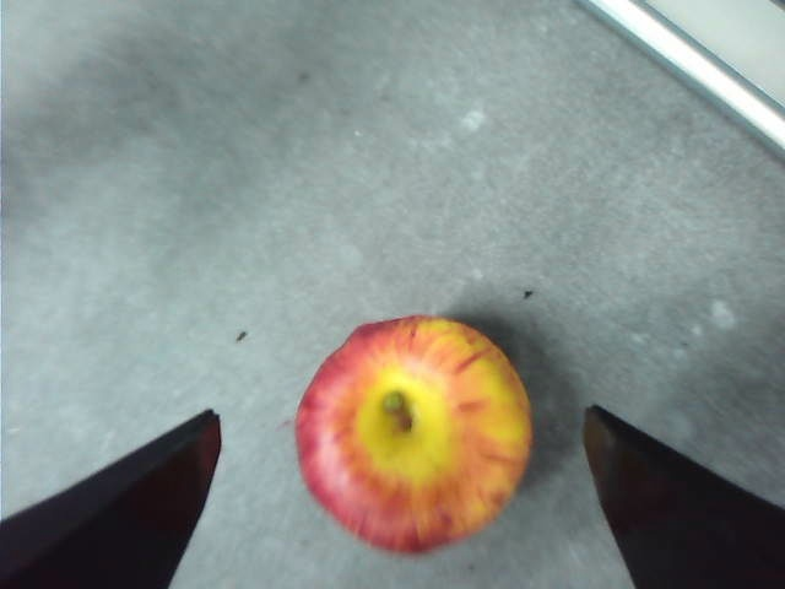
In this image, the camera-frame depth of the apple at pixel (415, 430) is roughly 15.4 centimeters.
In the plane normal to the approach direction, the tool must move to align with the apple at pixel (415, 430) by 0.3 centimeters right and 1.9 centimeters down.
